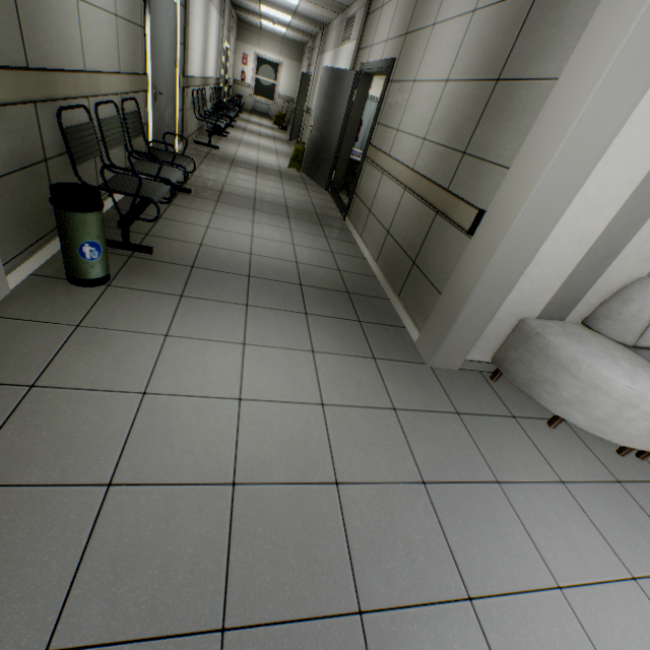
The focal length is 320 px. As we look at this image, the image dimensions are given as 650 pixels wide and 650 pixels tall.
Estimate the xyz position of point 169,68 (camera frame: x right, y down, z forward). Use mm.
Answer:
(-2350, -3865, 4898)

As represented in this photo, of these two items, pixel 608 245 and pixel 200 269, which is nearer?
pixel 608 245

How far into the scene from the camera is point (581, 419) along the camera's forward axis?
2254 mm

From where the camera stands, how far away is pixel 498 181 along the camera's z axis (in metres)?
2.21

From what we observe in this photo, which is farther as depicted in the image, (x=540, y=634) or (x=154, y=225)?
(x=154, y=225)

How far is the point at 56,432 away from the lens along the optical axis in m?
1.46

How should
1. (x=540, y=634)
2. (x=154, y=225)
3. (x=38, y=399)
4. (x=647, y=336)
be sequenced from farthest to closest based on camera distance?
(x=154, y=225), (x=647, y=336), (x=38, y=399), (x=540, y=634)

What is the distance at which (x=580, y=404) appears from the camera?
2.21 metres

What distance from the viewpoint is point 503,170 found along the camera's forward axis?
218cm

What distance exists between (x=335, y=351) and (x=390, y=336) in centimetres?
64

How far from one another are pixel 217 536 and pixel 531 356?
231cm

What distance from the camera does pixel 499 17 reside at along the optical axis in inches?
95.2

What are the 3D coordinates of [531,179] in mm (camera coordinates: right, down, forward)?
(1218, -859, 1915)

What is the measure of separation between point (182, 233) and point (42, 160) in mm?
1265

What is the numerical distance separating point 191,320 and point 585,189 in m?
2.68

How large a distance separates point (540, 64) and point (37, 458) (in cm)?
338

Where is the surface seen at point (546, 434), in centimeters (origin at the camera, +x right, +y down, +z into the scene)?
(162, 80, 238)

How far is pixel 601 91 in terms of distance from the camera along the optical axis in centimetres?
163

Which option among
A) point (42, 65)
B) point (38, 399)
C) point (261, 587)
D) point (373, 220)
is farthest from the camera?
point (373, 220)

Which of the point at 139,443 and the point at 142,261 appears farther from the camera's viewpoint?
the point at 142,261

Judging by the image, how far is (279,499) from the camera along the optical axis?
1.49 meters

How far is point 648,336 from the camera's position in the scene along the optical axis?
8.09 ft

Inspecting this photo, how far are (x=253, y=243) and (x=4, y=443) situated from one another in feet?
9.16
